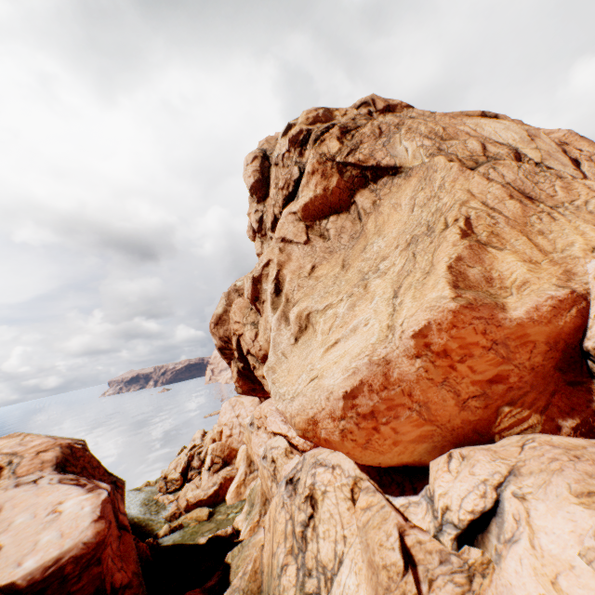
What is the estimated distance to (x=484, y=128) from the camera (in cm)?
1803

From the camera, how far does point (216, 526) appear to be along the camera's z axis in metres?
30.3

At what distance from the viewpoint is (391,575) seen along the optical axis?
8188mm

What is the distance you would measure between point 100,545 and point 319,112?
28.2 m

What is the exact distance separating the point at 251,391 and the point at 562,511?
2011 cm

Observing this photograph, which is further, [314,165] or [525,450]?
[314,165]

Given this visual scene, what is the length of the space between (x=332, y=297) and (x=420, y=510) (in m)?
8.43

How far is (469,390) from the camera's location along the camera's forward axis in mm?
10141

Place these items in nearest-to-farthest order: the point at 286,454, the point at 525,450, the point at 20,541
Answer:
the point at 525,450 → the point at 20,541 → the point at 286,454

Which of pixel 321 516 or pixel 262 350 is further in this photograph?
pixel 262 350

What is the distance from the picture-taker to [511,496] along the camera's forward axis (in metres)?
7.54

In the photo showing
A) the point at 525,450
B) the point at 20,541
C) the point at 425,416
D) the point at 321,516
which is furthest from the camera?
the point at 20,541

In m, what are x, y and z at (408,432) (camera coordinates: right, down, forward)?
(3.83, 4.66, 10.25)

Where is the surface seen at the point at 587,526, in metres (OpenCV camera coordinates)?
(5.72, 4.53, 5.88)

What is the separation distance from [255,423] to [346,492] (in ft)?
93.2

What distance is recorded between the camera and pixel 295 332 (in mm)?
13938

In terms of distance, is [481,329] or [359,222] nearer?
[481,329]

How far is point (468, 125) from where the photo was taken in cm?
1822

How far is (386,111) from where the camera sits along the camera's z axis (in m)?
25.9

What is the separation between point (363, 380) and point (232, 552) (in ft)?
53.6

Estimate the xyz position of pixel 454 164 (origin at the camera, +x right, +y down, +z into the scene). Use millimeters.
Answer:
(7557, -6436, 14352)

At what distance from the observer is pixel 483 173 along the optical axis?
14.1 meters

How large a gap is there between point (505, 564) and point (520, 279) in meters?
8.27
